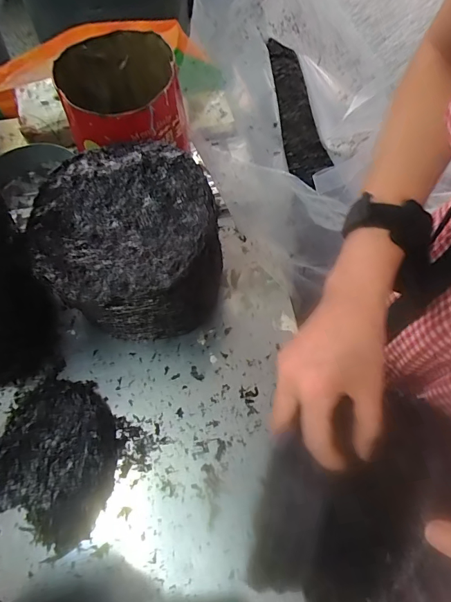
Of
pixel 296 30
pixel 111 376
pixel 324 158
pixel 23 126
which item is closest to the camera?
pixel 111 376

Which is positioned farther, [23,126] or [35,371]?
[23,126]

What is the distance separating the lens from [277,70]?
862 mm

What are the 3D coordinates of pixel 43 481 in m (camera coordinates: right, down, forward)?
(-0.206, 0.204, 0.455)

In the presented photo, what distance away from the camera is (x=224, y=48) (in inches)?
30.30

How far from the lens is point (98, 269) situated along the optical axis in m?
0.41

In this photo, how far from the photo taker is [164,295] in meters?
0.41

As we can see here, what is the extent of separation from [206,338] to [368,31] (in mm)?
2058

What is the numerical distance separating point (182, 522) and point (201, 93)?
679mm

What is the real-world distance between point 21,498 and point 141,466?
133mm

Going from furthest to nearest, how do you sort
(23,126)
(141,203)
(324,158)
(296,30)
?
(296,30) > (324,158) > (23,126) > (141,203)

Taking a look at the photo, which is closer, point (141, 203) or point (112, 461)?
point (141, 203)

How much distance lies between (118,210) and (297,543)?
34.8cm

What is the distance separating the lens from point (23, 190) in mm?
648

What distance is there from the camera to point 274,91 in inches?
31.60

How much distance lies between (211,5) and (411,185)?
67.9 cm

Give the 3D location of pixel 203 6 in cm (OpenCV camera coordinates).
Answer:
(-4.1, -55.5, 75.9)

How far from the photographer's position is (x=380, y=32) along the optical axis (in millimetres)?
1955

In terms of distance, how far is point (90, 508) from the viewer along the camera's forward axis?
17.74 inches

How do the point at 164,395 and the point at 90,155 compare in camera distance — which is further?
the point at 164,395

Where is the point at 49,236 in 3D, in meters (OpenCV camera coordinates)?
(-0.188, -0.069, 0.431)

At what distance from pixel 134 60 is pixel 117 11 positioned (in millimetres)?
1805

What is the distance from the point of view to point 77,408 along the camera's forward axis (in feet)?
1.61
